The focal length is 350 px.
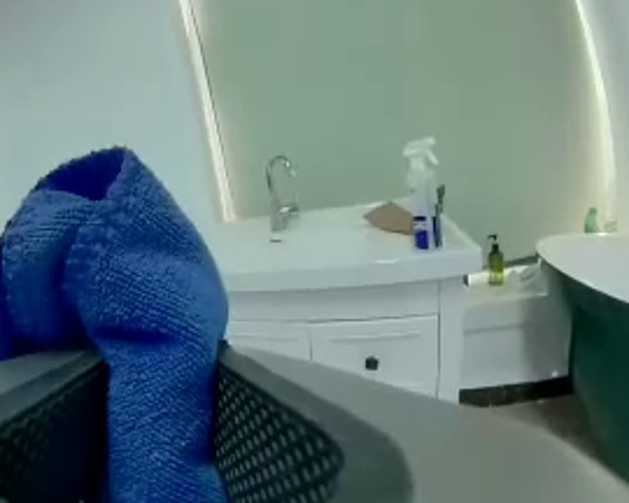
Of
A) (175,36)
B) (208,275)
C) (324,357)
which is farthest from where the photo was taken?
(175,36)

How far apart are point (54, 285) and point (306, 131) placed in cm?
138.9

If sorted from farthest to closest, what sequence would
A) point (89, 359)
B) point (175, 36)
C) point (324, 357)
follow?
point (175, 36) → point (324, 357) → point (89, 359)

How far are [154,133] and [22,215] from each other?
1.451 m

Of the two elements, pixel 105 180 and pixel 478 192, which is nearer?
pixel 105 180

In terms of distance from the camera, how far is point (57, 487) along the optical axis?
6.6cm

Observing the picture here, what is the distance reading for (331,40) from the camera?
126.7 cm

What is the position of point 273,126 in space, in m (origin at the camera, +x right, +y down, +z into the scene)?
(-0.143, -0.495, 1.385)

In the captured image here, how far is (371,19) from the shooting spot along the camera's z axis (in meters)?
1.236

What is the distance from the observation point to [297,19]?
1.245m

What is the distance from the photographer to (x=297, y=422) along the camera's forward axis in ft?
0.247

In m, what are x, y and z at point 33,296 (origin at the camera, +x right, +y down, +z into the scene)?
(-0.073, 0.016, 0.076)

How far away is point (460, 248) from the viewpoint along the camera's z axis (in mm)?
792

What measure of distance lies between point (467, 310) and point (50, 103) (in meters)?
2.055

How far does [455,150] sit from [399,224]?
1.649 feet

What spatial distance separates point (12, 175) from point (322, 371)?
2182mm

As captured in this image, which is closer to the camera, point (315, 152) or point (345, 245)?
point (345, 245)

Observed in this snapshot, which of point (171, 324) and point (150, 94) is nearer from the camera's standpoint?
point (171, 324)

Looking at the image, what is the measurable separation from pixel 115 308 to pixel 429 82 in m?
1.457

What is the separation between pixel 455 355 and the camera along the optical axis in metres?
0.875

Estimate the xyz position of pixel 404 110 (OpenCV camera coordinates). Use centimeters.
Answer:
(36.0, -50.6, 133.5)

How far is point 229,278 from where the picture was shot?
2.752 ft

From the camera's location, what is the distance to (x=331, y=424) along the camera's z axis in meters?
0.072
